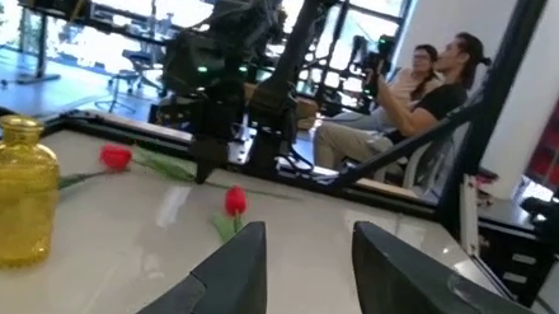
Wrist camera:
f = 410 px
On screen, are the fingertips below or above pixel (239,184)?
The fingertips appear below pixel (239,184) in the shot.

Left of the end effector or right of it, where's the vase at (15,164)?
Pretty sure it's left.

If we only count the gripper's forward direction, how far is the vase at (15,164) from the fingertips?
Estimated 9.0 inches.

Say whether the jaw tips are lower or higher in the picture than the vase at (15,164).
In the picture, the jaw tips appear lower than the vase at (15,164).

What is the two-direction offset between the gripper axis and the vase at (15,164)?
The gripper should go 8.9 inches left and 2.3 inches down.

